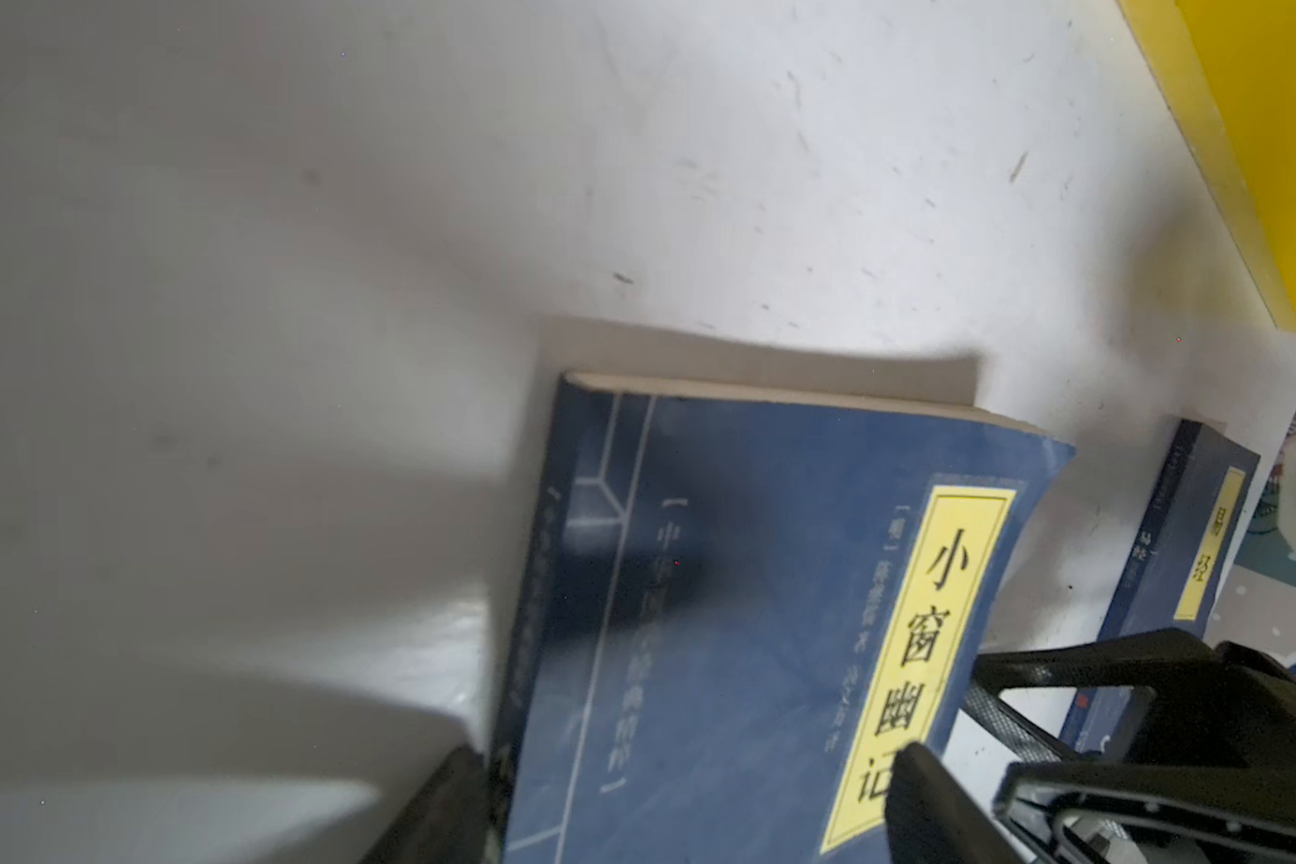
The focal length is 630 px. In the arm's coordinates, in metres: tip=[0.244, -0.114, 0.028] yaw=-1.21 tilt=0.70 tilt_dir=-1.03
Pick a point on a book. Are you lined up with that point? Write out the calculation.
Book: at (771, 542)
Where the gripper would land if lowered vertically: (645, 743)
Offset right in the image ≈ 0.024 m
Offset up in the image ≈ 0.026 m
Image right, in the arm's axes = (cos(yaw), sin(yaw)) = (cos(-1.21), sin(-1.21)) = (0.353, -0.936)
Image up, in the arm's axes = (-sin(yaw), cos(yaw)) = (0.936, 0.353)
Move = offset right × image right + offset up × image up = 0.024 × (0.353, -0.936) + 0.026 × (0.936, 0.353) = (0.033, -0.013) m
Target = tip + move = (0.244, -0.114) + (0.033, -0.013) = (0.277, -0.127) m
Distance to move = √(0.033² + (-0.013)²) = 0.035 m
Lined up (within 0.02 m)? 0.035 ≥ 0.02, so no
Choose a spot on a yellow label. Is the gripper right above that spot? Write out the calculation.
Yellow label: at (964, 515)
Where the gripper would land if lowered vertically: (645, 743)
Offset right in the image ≈ 0.079 m
Offset up in the image ≈ 0.014 m
Image right, in the arm's axes = (cos(yaw), sin(yaw)) = (cos(-1.21), sin(-1.21)) = (0.353, -0.936)
Image up, in the arm's axes = (-sin(yaw), cos(yaw)) = (0.936, 0.353)
Move = offset right × image right + offset up × image up = 0.079 × (0.353, -0.936) + 0.014 × (0.936, 0.353) = (0.041, -0.069) m
Target = tip + move = (0.244, -0.114) + (0.041, -0.069) = (0.285, -0.183) m
Distance to move = √(0.041² + (-0.069)²) = 0.080 m
Lined up (within 0.02 m)? 0.080 ≥ 0.02, so no
